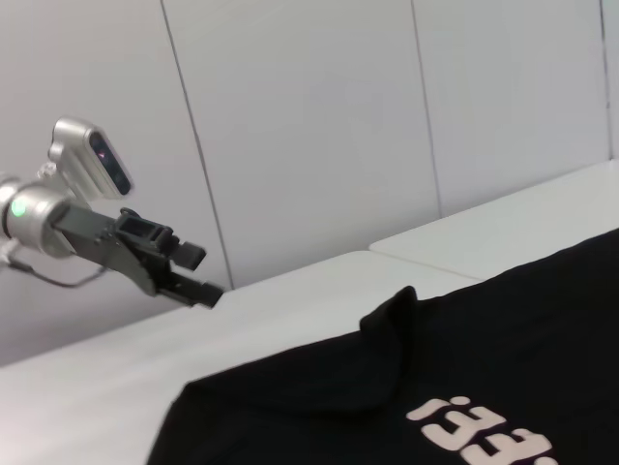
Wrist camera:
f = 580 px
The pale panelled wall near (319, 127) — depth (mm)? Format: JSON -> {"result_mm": 921}
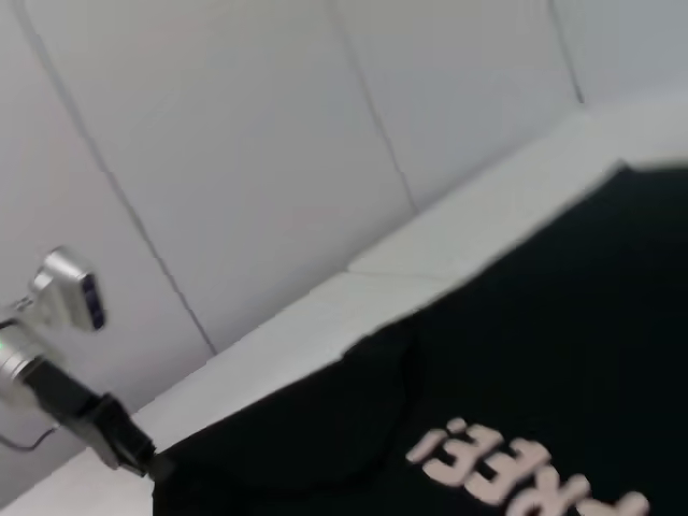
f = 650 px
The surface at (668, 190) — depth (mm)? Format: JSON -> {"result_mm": 685}
